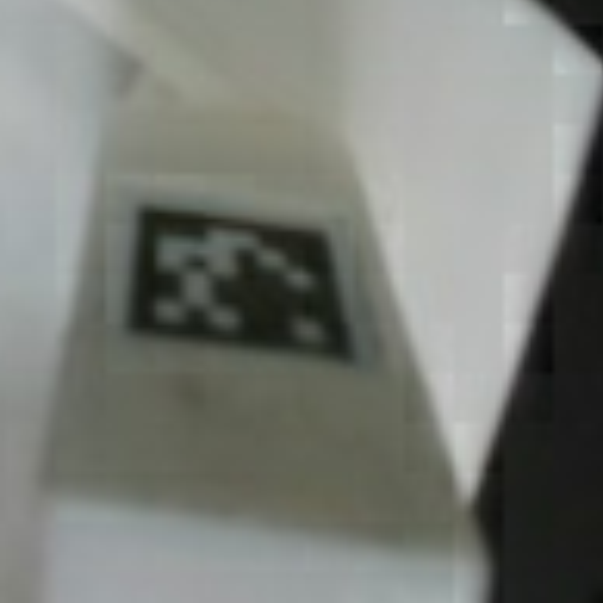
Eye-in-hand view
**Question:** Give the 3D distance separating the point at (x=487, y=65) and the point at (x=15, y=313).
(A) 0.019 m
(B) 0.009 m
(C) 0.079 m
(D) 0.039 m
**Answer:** C

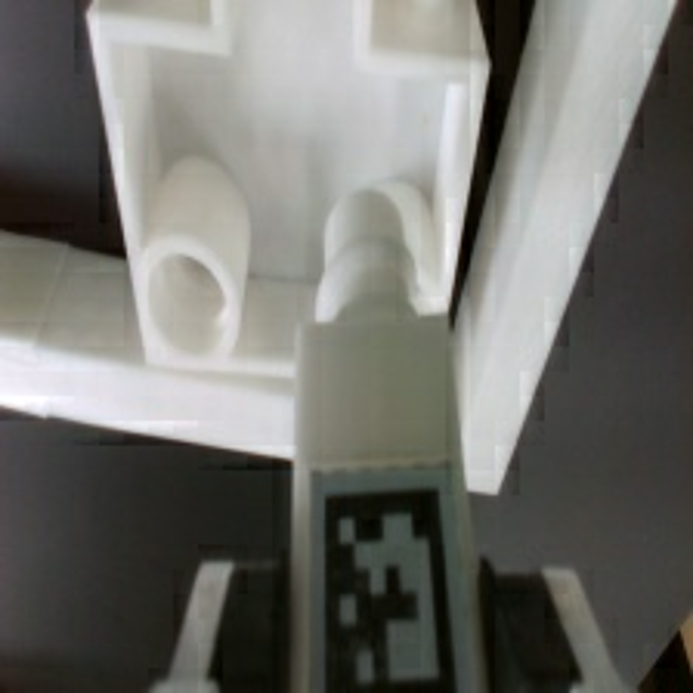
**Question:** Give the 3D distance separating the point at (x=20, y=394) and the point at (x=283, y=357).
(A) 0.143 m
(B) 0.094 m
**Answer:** B

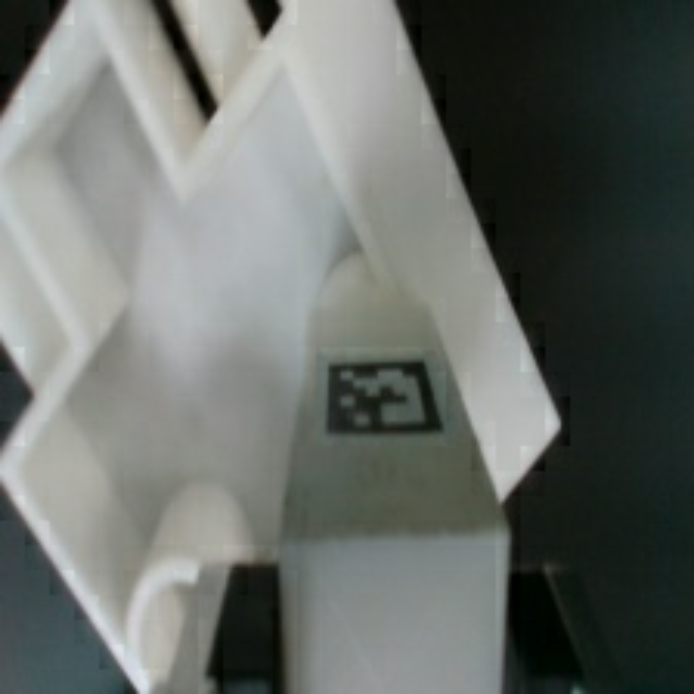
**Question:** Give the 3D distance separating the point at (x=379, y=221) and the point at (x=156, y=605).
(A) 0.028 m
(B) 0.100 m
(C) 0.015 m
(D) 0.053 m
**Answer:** B

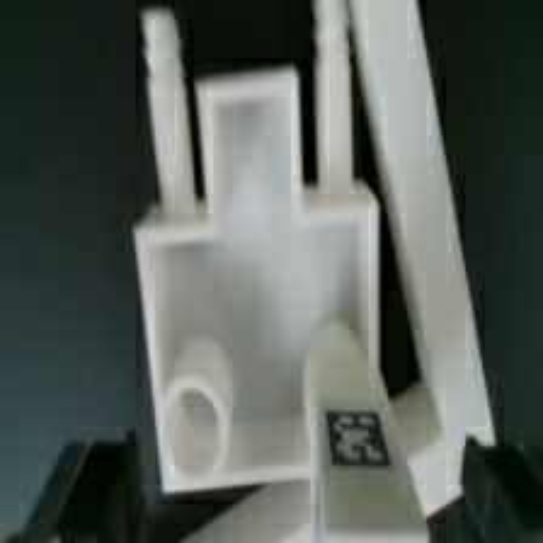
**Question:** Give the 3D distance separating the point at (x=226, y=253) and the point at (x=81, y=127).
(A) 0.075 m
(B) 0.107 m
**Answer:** A

